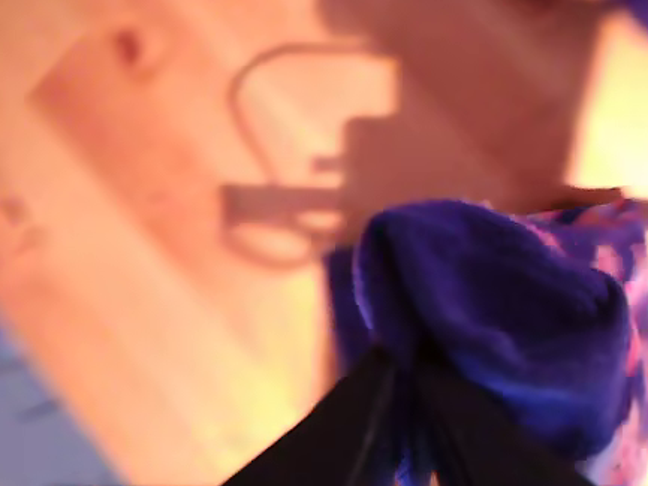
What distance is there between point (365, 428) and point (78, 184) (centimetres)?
Around 27.5 cm

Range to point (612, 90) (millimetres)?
Around 266 mm

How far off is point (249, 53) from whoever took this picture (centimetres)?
Around 30.7 cm

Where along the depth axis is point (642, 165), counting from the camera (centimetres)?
Around 26.5 cm

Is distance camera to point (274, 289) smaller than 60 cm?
Yes

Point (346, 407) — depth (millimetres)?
Around 100 mm

